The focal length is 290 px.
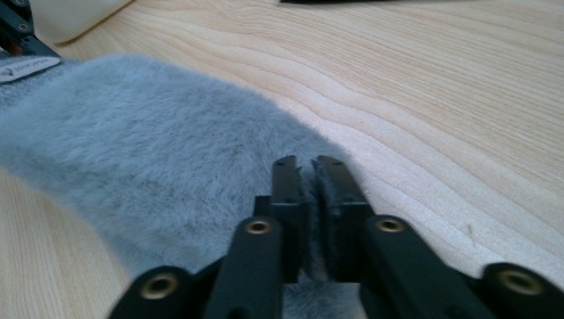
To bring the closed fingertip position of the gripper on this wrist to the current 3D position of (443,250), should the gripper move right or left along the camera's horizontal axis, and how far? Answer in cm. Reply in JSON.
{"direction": "right", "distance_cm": 6.0}

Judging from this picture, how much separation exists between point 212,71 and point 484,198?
0.198m

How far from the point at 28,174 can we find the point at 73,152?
2.2cm

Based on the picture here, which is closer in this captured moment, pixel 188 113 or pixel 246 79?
pixel 188 113

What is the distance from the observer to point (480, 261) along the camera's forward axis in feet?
0.385

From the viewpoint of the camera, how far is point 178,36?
0.272 meters

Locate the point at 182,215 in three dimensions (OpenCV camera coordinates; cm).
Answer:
(-4.0, 2.3, 11.6)

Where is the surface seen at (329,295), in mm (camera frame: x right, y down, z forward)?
(16, 45, 95)

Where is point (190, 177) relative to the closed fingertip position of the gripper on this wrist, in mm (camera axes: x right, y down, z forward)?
(-49, 1, 14)

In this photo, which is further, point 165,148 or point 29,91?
point 29,91

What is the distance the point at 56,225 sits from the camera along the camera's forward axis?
0.186 meters

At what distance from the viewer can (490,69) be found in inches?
6.47

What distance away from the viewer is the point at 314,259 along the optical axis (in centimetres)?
9.3

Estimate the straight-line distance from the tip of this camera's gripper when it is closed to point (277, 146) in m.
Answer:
0.038

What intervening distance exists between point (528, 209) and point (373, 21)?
156 millimetres

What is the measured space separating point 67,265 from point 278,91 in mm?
167

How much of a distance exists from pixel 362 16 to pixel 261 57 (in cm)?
8.2

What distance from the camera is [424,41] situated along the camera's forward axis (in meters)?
0.188

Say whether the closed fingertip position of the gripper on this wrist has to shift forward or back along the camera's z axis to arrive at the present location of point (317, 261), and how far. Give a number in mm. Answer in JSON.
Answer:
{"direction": "back", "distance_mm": 19}

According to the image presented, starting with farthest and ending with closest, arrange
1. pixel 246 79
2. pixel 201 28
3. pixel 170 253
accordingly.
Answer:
pixel 201 28, pixel 246 79, pixel 170 253

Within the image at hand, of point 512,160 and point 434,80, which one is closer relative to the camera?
point 512,160

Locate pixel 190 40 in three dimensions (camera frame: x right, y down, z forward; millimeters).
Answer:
(-83, -108, 262)

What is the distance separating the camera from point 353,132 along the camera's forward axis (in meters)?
0.166

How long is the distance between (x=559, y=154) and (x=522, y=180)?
0.070ft

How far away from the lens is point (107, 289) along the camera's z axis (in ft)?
0.501

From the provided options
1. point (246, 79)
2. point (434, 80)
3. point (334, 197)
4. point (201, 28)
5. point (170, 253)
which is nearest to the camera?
point (334, 197)

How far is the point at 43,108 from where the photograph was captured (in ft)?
0.518
